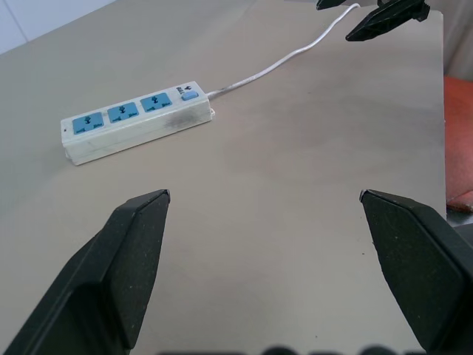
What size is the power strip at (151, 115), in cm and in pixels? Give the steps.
True size ≈ 17.3 cm
Endpoints: (63, 144), (207, 98)
Size in the image = √((207 - 63)² + (144 - 98)²) = 151 px
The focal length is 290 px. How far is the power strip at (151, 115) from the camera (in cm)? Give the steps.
Depth = focal length · true size / size in the image = 290 · 17.3 / 151 = 33.2 cm
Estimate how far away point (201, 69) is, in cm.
47.7
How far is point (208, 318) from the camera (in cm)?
21.1
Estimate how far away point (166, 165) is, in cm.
32.8
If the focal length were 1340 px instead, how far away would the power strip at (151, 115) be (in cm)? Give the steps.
Depth = focal length · true size / size in the image = 1340 · 17.3 / 151 = 153.5 cm
